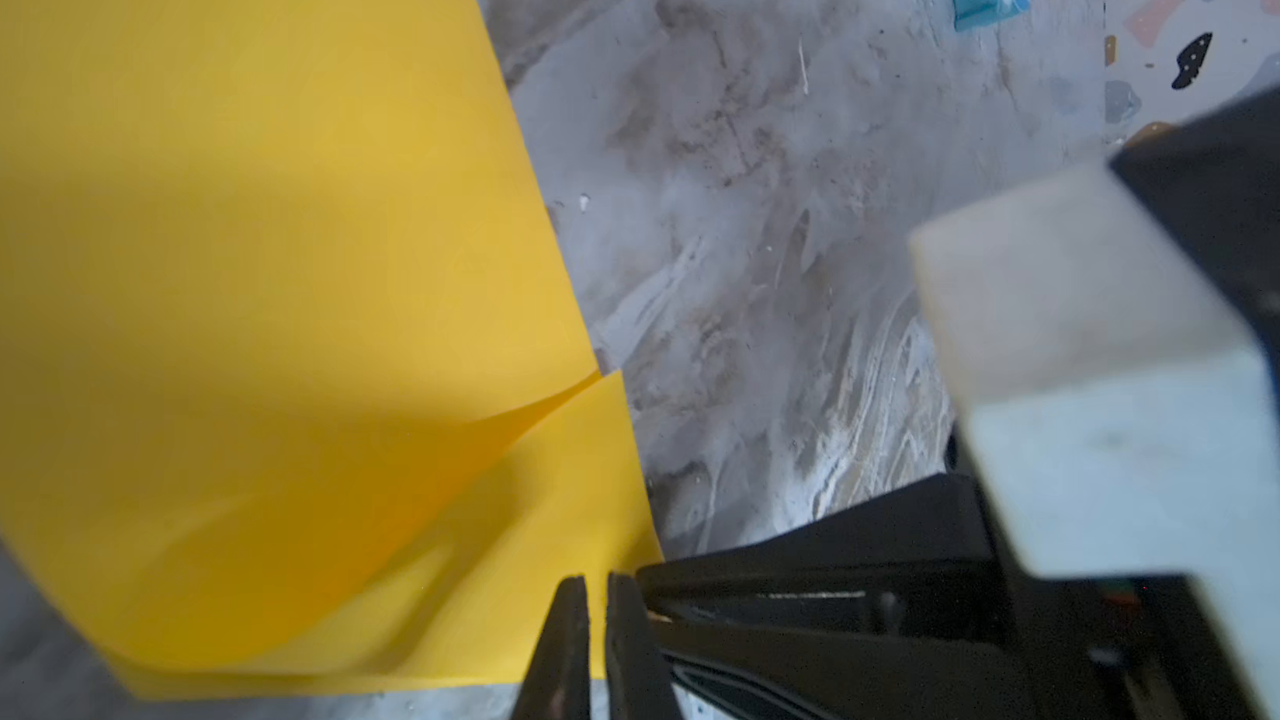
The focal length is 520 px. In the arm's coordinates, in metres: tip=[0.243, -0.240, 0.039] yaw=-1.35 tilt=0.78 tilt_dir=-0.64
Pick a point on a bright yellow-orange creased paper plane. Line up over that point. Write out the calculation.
Bright yellow-orange creased paper plane: pixel (225, 325)
Spot straight below the gripper: (514, 556)
Gap right in the image: about -0.053 m
Gap up in the image: about 0.050 m
Image right, in the arm's axes = (cos(yaw), sin(yaw)) = (cos(-1.35), sin(-1.35)) = (0.219, -0.976)
Image up, in the arm's axes = (-sin(yaw), cos(yaw)) = (0.976, 0.219)
Move = gap right * image right + gap up * image up = -0.053 * (0.219, -0.976) + 0.050 * (0.976, 0.219) = (0.037, 0.063) m
Target = tip + move = (0.243, -0.240) + (0.037, 0.063) = (0.280, -0.177) m
Length of the move = sqrt(0.037^2 + 0.063^2) = 0.073 m
Already lined up (within 0.02 m)? 0.073 >= 0.02, so no
